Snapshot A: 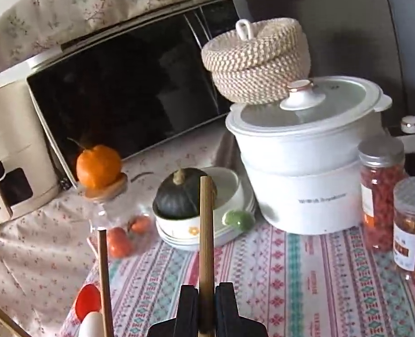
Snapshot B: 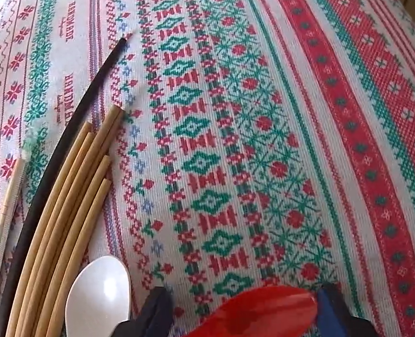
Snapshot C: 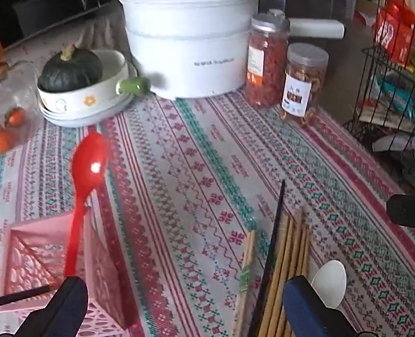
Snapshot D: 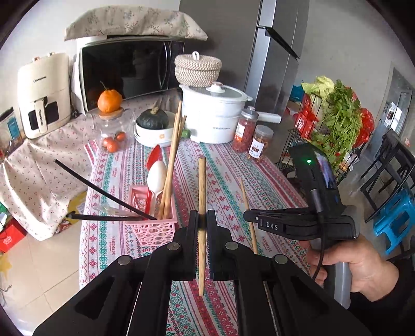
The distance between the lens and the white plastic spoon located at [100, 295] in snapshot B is 12.1 centimeters.
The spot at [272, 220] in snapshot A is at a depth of 51.3 centimeters.
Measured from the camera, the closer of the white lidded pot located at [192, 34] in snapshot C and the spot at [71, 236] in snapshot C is the spot at [71, 236] in snapshot C.
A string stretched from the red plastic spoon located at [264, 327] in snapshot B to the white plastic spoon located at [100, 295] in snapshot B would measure 7.1 centimeters.
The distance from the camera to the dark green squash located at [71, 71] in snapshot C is 40.1 centimeters.
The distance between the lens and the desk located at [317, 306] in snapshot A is 37.0 centimeters.
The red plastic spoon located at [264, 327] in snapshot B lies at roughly 10.7 centimeters from the camera.
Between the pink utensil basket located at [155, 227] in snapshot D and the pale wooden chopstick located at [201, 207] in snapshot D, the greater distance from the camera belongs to the pink utensil basket.
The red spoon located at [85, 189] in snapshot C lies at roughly 21.0 centimeters from the camera.
